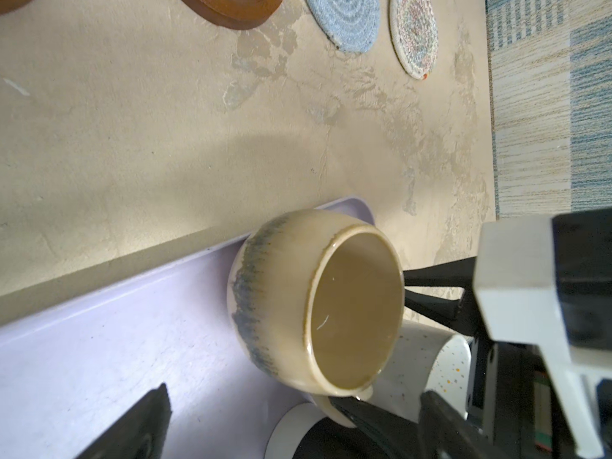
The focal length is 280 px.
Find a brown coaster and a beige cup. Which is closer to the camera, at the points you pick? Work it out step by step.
Brown coaster: pixel (231, 18), depth: about 18.7 cm
Beige cup: pixel (296, 266), depth: about 12.9 cm
Comparison: 12.9 < 18.7
Closer: beige cup
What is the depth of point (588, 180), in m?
0.490
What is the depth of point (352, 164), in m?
0.282
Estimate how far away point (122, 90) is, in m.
0.157
